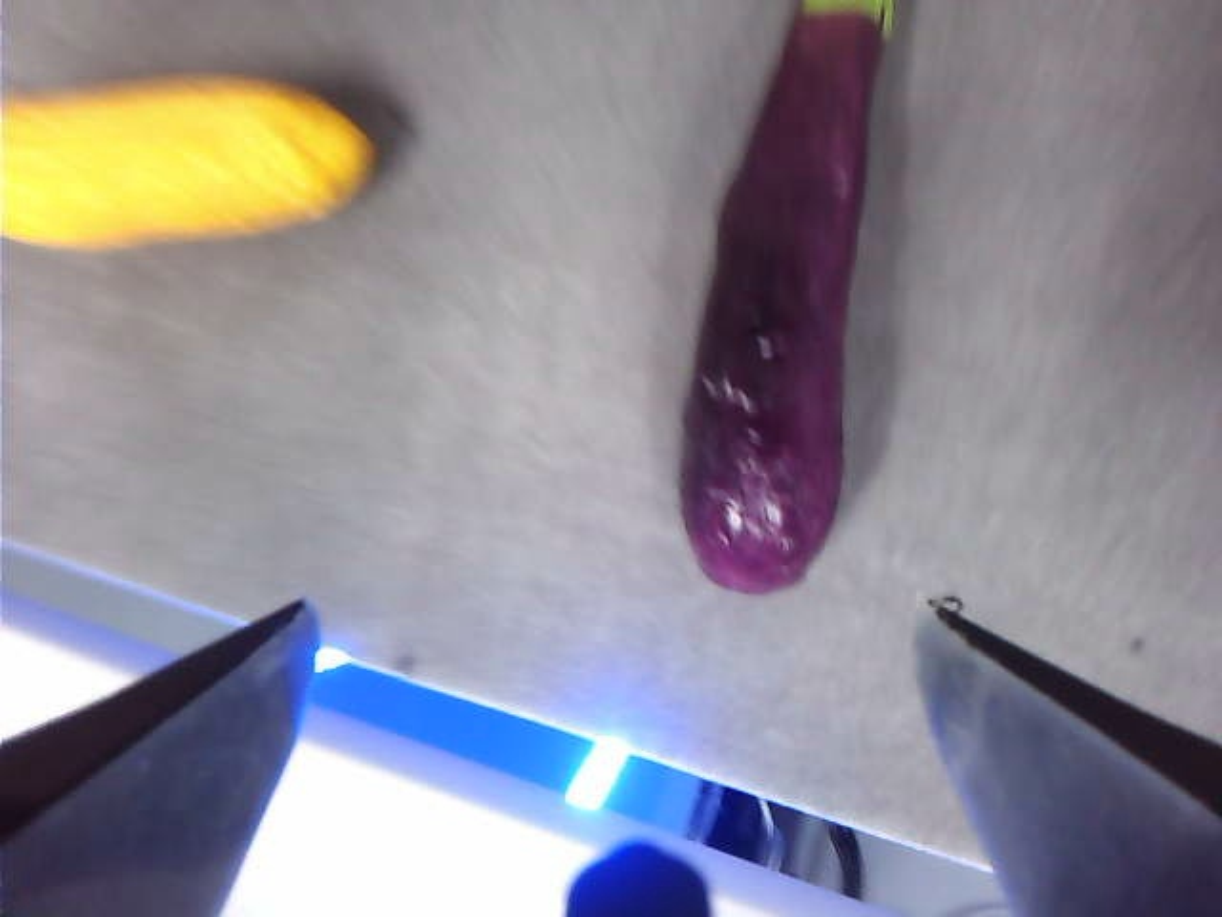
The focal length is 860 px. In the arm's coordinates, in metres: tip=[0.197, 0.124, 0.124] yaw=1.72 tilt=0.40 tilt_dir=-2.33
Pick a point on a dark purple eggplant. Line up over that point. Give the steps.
Dark purple eggplant: pixel (760, 419)
Where the gripper would land: (721, 557)
Error right in the image: about 0.010 m
Error up in the image: about 0.034 m
Image right, in the arm's axes = (cos(yaw), sin(yaw)) = (cos(1.72), sin(1.72)) = (-0.149, 0.989)
Image up, in the arm's axes = (-sin(yaw), cos(yaw)) = (-0.989, -0.149)
Move = error right * image right + error up * image up = 0.010 * (-0.149, 0.989) + 0.034 * (-0.989, -0.149) = (-0.035, 0.005) m
Target = tip + move = (0.197, 0.124) + (-0.035, 0.005) = (0.162, 0.129) m
Length of the move = sqrt((-0.035)^2 + 0.005^2) = 0.035 m
Already lined up (within 0.02 m)? 0.035 >= 0.02, so no
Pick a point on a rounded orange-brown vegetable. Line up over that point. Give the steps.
Rounded orange-brown vegetable: pixel (184, 157)
Where the gripper would land: (721, 557)
Error right in the image: about -0.145 m
Error up in the image: about 0.102 m
Image right, in the arm's axes = (cos(yaw), sin(yaw)) = (cos(1.72), sin(1.72)) = (-0.149, 0.989)
Image up, in the arm's axes = (-sin(yaw), cos(yaw)) = (-0.989, -0.149)
Move = error right * image right + error up * image up = -0.145 * (-0.149, 0.989) + 0.102 * (-0.989, -0.149) = (-0.079, -0.159) m
Target = tip + move = (0.197, 0.124) + (-0.079, -0.159) = (0.118, -0.035) m
Length of the move = sqrt((-0.079)^2 + (-0.159)^2) = 0.178 m
Already lined up (within 0.02 m)? 0.178 >= 0.02, so no
